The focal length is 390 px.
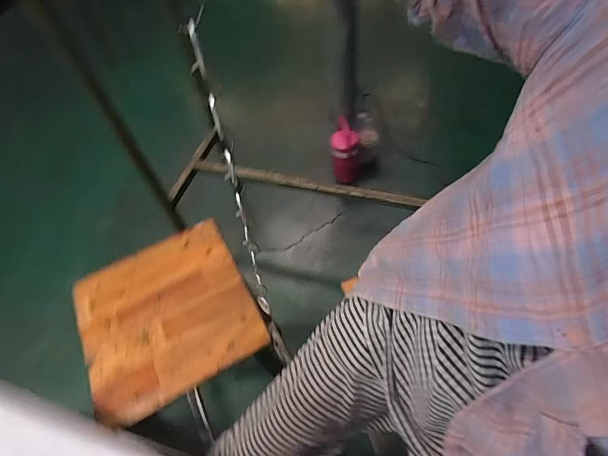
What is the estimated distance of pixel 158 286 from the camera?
753 millimetres

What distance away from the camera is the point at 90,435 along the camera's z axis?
1.537 feet

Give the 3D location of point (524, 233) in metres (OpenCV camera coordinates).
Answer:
(0.143, 0.003, 0.246)

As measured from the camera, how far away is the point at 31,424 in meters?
0.473

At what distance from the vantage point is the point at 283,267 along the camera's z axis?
1.457 metres

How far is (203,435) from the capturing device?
39.35 inches

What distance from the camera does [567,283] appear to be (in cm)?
23.0

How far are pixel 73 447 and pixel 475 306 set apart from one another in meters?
0.461

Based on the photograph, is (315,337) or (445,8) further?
(315,337)

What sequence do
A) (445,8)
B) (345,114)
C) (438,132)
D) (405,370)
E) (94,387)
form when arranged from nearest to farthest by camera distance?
1. (445,8)
2. (405,370)
3. (94,387)
4. (345,114)
5. (438,132)

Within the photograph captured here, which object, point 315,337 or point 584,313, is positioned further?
point 315,337

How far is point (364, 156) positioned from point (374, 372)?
4.105 feet

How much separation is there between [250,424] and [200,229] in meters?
0.396

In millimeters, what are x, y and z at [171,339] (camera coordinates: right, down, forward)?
(-224, 190, 678)

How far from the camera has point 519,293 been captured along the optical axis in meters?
0.256

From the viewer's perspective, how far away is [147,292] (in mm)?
748

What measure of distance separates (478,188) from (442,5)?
5.98 inches

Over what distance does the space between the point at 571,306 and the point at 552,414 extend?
9.6cm

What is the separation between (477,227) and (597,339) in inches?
4.36

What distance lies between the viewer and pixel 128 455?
446 mm

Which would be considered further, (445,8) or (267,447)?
(267,447)

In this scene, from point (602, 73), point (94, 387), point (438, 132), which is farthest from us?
point (438, 132)

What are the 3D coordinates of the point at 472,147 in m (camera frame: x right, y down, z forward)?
(0.761, -0.365, 1.722)
